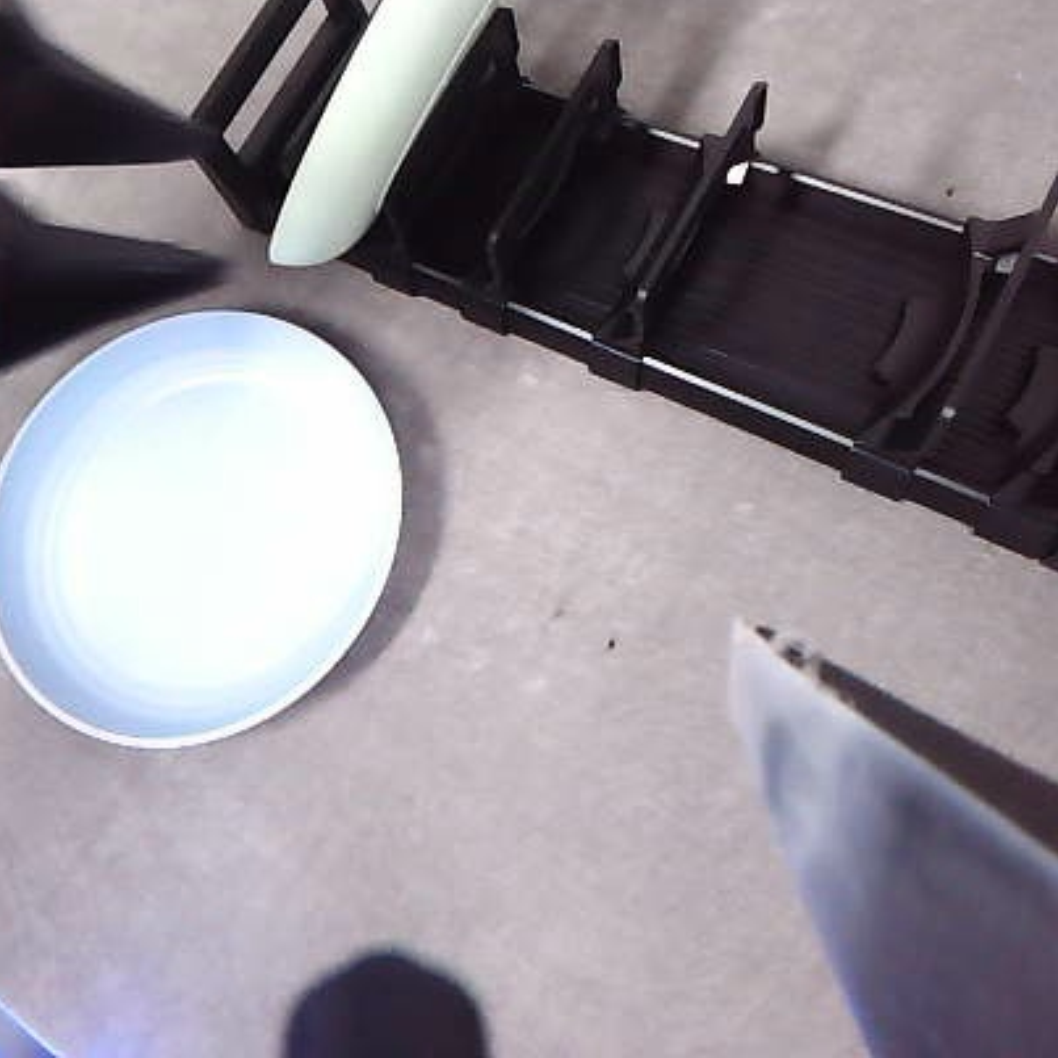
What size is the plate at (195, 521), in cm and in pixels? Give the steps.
Real size ≈ 19.6 cm
Edges: (89, 731), (291, 327)
Size in the image = √((291 − 89)² + (731 − 327)²) = 452 px
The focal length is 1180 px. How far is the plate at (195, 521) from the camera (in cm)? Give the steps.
Distance = focal length × real size / size in the image = 1180 × 19.6 / 452 = 51.2 cm
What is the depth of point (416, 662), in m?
0.49
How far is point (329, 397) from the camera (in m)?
0.54
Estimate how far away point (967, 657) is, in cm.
44.1
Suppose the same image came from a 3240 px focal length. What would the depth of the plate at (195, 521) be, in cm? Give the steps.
Distance = focal length × real size / size in the image = 3240 × 19.6 / 452 = 140.5 cm
